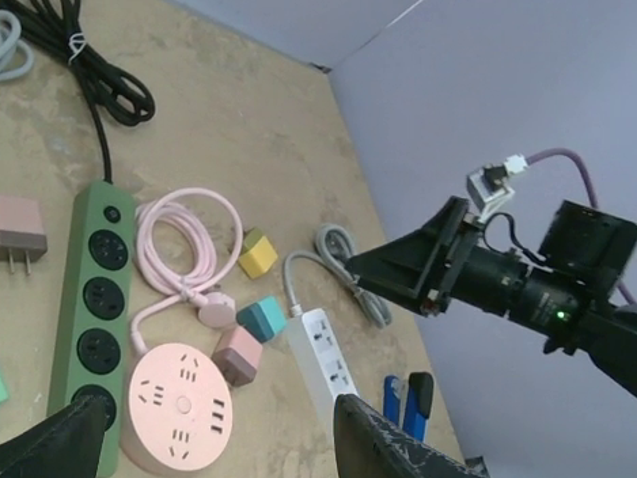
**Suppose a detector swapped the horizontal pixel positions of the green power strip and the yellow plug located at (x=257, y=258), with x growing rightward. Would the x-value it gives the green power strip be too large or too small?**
Too large.

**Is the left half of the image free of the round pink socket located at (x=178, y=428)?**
No.

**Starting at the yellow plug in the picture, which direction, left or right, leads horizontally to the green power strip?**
Left.

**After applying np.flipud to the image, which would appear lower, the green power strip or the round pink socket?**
The green power strip.

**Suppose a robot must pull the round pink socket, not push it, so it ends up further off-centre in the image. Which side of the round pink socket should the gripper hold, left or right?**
Left.

